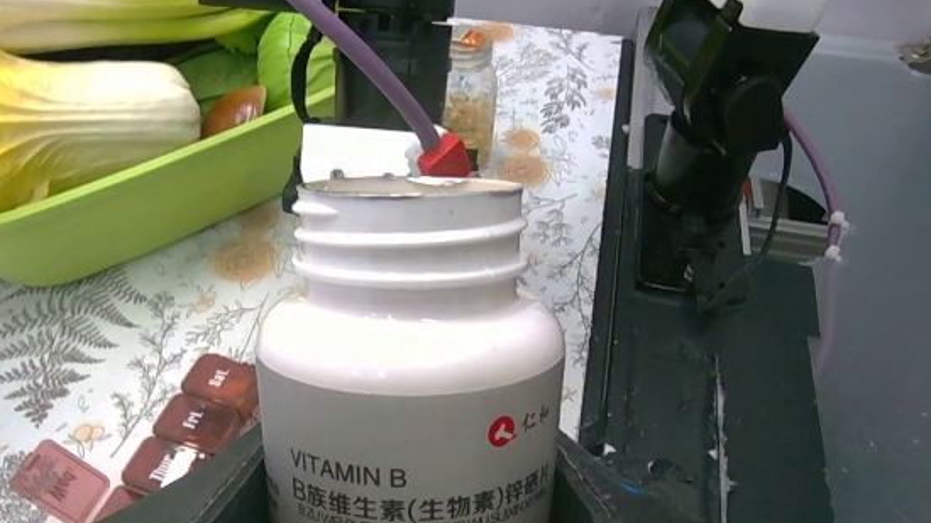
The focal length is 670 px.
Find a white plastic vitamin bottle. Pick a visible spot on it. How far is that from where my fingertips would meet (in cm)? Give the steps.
Where the fingertips would meet: at (412, 431), depth ≈ 14.9 cm
White plastic vitamin bottle: at (410, 371), depth ≈ 8.7 cm
Ahead = object depth − fingertip depth = 8.7 − 14.9 = -6.2 cm
Right of the fingertips ≈ 0.0 cm
Down from the fingertips ≈ -1.5 cm
Straight-line distance = √(ahead² + right² + down²) = √((-6.2)² + 0.0² + (-1.5)²) = 6.4 cm
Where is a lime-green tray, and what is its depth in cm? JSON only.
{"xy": [61, 239], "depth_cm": 39.0}
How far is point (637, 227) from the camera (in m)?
0.466
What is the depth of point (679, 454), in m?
0.360
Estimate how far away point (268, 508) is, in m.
0.114
